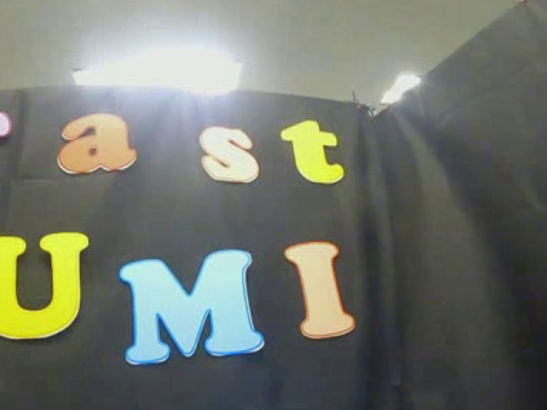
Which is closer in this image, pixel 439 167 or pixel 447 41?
pixel 439 167

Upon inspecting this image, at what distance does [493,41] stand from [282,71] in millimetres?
2153

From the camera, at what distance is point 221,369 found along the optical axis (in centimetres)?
107.2

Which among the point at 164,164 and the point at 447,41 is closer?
the point at 164,164

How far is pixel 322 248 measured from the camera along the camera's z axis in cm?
128.6

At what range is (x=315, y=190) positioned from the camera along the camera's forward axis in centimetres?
139.3

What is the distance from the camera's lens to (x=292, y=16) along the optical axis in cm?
265.8

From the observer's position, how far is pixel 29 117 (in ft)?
4.215

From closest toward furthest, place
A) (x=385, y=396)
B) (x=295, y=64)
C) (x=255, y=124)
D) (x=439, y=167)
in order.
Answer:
(x=385, y=396), (x=439, y=167), (x=255, y=124), (x=295, y=64)

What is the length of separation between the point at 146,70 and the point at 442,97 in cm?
208.8

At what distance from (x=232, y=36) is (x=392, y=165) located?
1810 millimetres

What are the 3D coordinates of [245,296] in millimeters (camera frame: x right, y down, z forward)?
(-69, 267, 1166)

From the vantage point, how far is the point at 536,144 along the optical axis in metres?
0.988

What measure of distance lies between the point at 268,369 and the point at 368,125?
98.6 centimetres

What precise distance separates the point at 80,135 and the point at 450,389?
4.207ft

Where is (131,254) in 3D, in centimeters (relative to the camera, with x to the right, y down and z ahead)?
(-36.7, 14.1, 117.0)

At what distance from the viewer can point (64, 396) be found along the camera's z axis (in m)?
0.943

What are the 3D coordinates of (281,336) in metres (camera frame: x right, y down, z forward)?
(0.026, 0.376, 1.138)

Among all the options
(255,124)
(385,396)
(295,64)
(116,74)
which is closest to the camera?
(385,396)

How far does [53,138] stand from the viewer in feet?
4.179

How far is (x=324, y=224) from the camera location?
1331mm

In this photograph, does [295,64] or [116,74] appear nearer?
[116,74]

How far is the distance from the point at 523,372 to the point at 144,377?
35.98 inches
